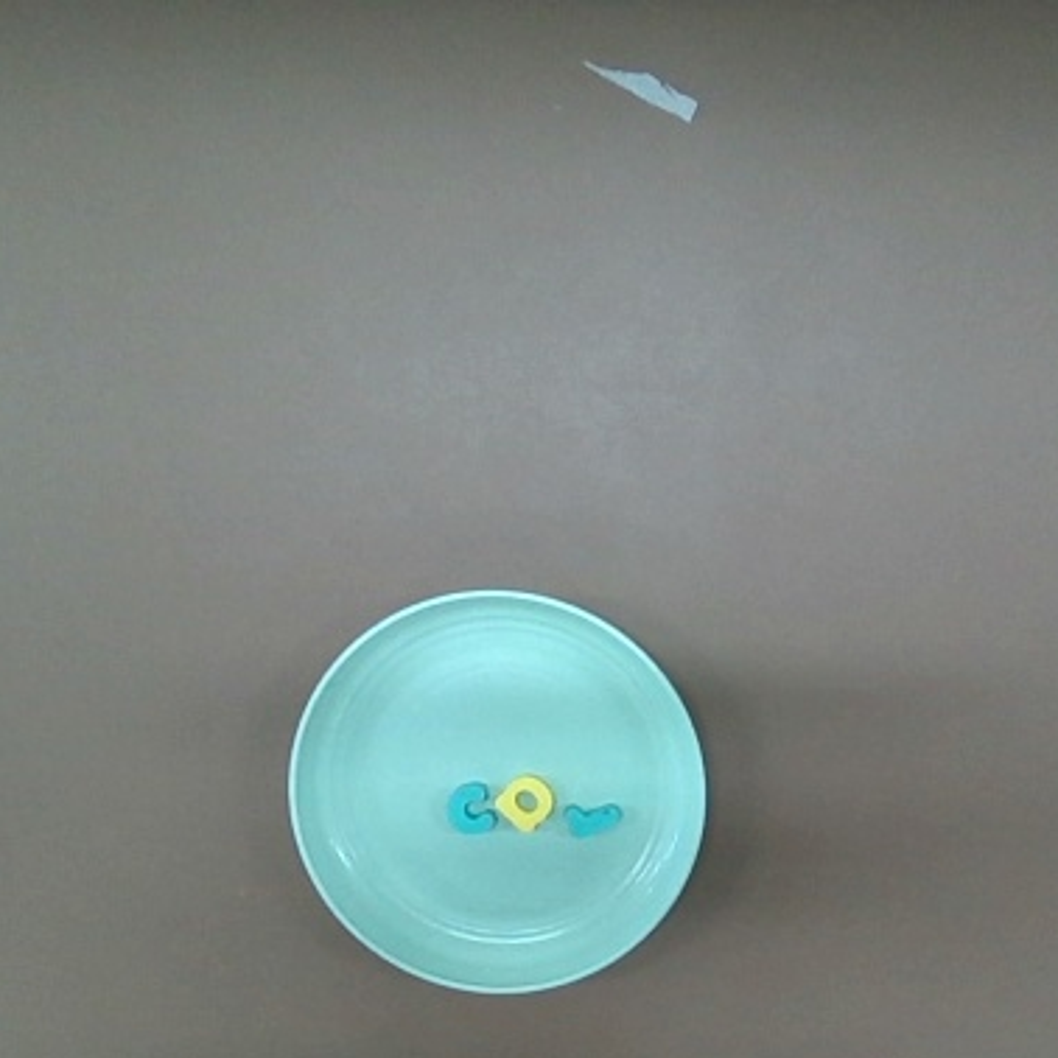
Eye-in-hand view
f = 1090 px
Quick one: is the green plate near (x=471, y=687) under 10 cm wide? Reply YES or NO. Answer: NO
